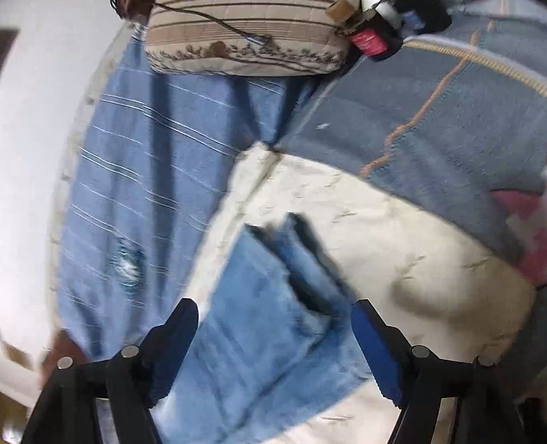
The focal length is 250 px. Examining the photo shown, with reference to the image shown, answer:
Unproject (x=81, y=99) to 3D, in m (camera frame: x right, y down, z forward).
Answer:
(-0.663, -0.439, 0.589)

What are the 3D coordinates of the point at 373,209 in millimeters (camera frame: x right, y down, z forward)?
(72, -9, 168)

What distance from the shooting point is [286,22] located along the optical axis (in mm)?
230

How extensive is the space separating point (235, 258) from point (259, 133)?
0.936 feet

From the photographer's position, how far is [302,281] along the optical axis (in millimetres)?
187

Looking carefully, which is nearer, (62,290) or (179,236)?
(179,236)

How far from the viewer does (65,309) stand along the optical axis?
632 millimetres

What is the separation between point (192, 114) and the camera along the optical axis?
448mm

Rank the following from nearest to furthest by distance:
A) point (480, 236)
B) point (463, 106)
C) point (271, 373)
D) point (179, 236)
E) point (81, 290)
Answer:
1. point (480, 236)
2. point (463, 106)
3. point (271, 373)
4. point (179, 236)
5. point (81, 290)

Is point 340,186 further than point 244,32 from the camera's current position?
No

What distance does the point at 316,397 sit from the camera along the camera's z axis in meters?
0.14

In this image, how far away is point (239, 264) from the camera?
0.812ft

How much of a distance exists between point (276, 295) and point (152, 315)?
21.27 inches

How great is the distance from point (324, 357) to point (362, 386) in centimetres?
3.6

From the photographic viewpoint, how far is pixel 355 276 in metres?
0.16

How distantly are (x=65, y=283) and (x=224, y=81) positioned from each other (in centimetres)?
79.1

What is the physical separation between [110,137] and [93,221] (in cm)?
22.6

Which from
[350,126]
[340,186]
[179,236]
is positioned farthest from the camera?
[179,236]

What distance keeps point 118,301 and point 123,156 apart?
0.41m

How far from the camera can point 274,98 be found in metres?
0.42

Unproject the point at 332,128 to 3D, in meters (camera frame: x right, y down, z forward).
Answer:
(0.066, -0.106, 0.261)

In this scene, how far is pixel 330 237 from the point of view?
19.6 cm

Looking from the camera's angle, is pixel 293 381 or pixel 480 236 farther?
pixel 293 381
